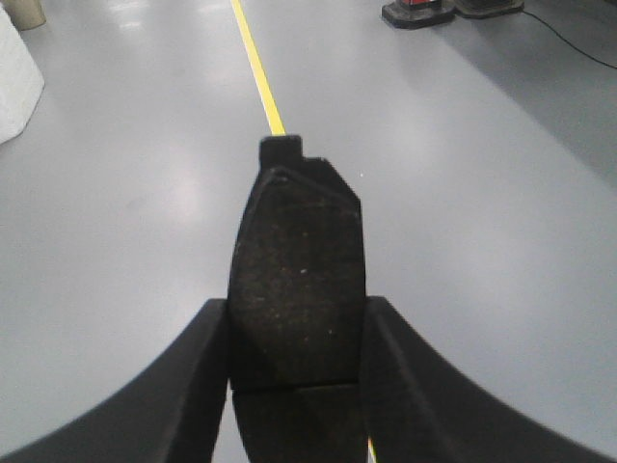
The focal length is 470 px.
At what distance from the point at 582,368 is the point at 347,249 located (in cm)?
123.8

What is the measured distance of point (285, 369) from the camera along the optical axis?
4.89 inches

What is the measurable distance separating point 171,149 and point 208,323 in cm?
196.3

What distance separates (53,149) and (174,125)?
0.531 m

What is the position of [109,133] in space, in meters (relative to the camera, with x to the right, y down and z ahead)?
(-0.845, -0.349, 2.149)

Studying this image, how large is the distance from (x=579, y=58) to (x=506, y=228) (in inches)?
48.56

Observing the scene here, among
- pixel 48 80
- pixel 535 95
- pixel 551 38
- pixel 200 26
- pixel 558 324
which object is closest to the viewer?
pixel 558 324

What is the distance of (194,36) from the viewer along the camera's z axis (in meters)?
2.901

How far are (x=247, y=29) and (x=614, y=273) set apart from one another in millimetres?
2312

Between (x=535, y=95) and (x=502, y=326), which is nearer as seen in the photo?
(x=502, y=326)

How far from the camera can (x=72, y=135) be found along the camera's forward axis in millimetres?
2175

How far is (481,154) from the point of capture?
1741 millimetres

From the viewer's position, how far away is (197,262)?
148.4 centimetres

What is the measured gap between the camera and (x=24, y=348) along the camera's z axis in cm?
132.4

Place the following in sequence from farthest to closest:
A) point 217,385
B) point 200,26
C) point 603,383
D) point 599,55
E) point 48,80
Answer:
point 200,26 > point 48,80 > point 599,55 > point 603,383 > point 217,385

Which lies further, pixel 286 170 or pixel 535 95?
pixel 535 95

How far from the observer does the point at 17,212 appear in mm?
1791

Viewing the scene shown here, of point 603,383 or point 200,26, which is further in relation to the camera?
point 200,26

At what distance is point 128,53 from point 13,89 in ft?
2.471

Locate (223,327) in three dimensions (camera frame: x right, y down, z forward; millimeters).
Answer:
(-18, 28, 115)

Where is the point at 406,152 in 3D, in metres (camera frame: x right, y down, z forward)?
(0.412, -0.221, 1.799)

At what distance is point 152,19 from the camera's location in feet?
10.535

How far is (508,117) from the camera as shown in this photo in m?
1.901
